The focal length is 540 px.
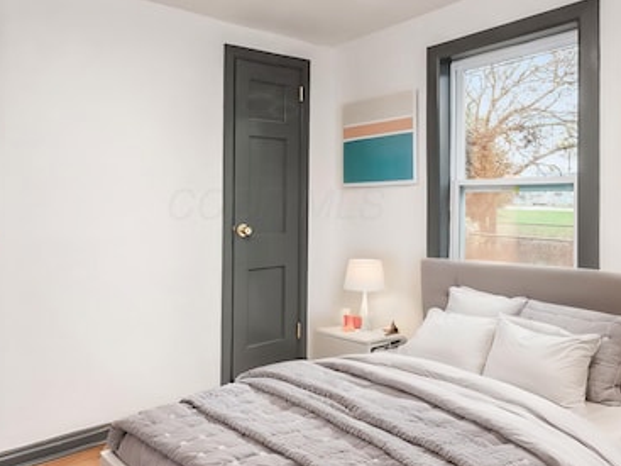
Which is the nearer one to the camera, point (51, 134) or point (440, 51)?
point (51, 134)

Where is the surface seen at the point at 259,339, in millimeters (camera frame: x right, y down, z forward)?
(-358, 726, 3750)

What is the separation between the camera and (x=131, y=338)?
3.14 m

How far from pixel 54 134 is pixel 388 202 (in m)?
2.14

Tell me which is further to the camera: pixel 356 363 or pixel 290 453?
pixel 356 363

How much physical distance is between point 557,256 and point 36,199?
2.77 meters

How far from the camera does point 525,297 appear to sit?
2858 mm

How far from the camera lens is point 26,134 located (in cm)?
269

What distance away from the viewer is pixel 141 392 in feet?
10.5

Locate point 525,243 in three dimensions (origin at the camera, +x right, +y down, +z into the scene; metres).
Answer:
(1.20, 0.05, 3.13)

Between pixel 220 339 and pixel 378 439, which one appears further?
pixel 220 339

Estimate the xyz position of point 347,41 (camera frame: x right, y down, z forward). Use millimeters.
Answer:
(268, -1418, 3951)

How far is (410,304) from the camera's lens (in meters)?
3.63

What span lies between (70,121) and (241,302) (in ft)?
5.17

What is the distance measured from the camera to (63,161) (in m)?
2.82

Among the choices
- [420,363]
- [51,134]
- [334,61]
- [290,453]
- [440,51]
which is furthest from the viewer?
[334,61]

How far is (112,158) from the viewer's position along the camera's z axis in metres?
3.01

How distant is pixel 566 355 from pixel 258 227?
6.71 feet

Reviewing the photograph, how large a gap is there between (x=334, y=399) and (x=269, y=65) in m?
2.49

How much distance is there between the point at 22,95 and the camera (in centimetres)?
267

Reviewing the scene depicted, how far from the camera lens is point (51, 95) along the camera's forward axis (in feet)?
9.07

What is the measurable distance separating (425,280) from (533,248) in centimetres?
63

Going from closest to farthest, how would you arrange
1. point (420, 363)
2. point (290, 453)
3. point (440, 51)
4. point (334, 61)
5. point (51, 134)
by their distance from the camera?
point (290, 453) → point (420, 363) → point (51, 134) → point (440, 51) → point (334, 61)
